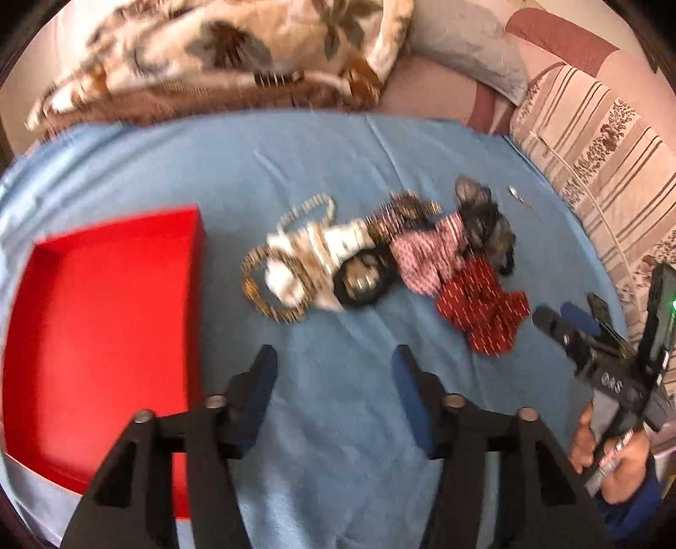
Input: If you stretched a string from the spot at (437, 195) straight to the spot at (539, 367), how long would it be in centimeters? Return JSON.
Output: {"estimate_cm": 24.6}
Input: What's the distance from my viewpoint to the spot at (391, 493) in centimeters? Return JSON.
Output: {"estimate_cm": 13.4}
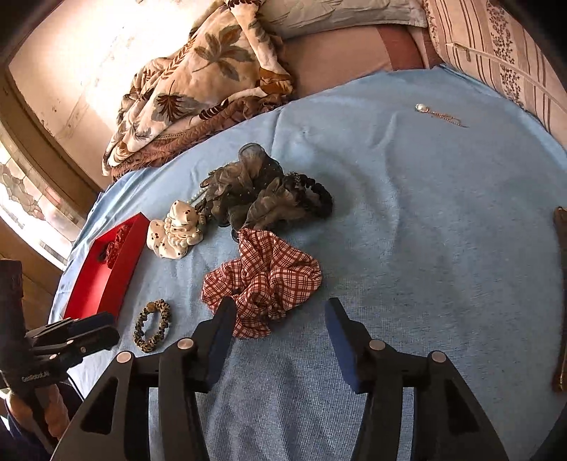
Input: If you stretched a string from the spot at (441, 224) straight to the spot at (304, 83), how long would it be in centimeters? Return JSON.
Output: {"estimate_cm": 46.1}
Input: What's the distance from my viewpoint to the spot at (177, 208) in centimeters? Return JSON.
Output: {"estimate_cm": 23.7}
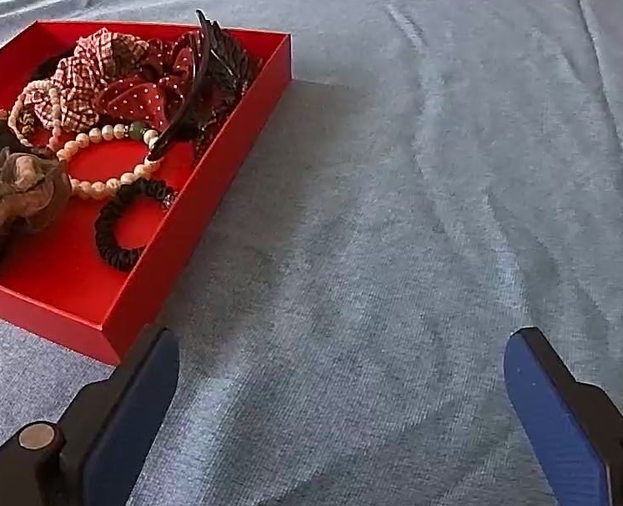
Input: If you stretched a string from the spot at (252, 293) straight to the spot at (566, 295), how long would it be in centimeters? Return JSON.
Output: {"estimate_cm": 14.8}
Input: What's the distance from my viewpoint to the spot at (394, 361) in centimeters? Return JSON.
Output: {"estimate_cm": 20.7}
